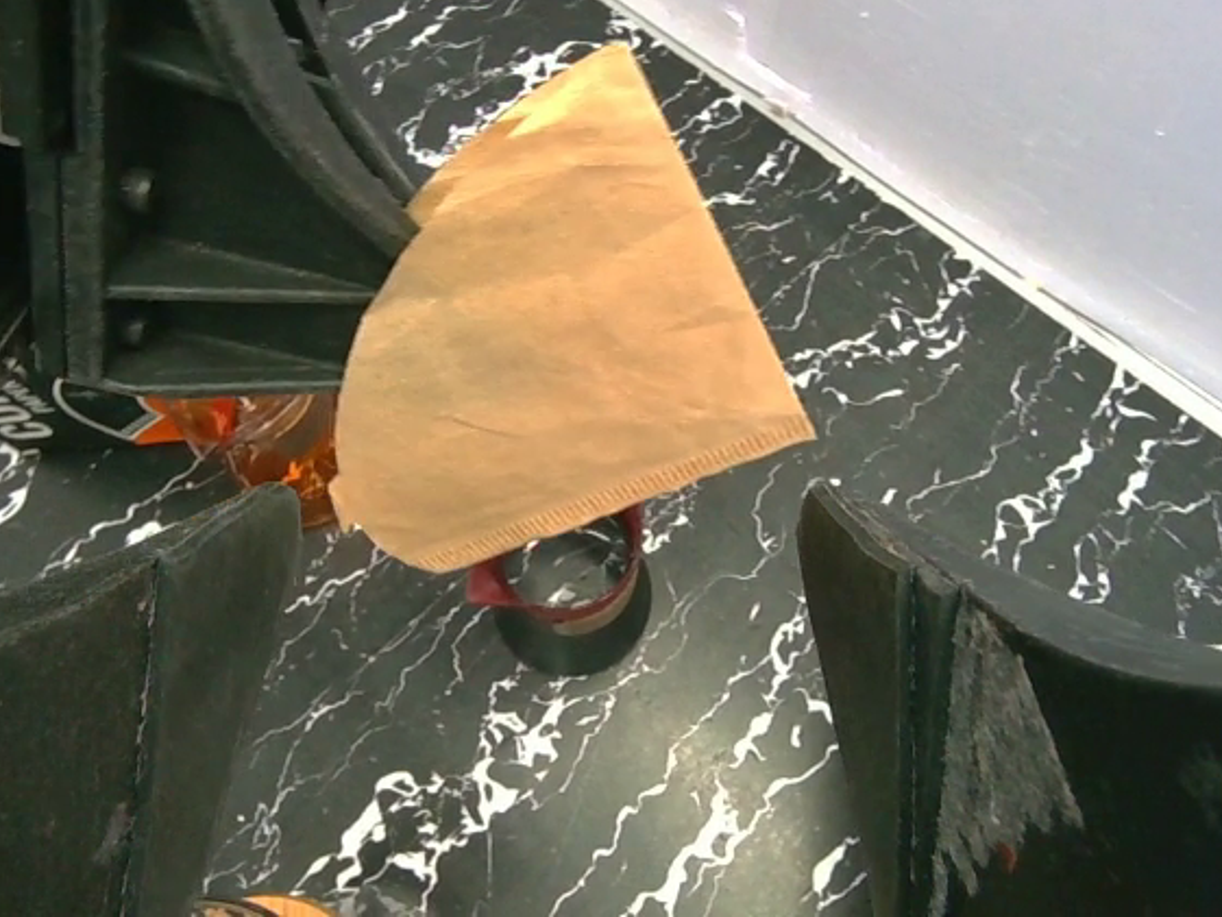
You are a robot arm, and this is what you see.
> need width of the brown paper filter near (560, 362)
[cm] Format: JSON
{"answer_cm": 8.4}
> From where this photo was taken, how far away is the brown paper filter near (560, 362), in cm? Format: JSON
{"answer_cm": 17.3}
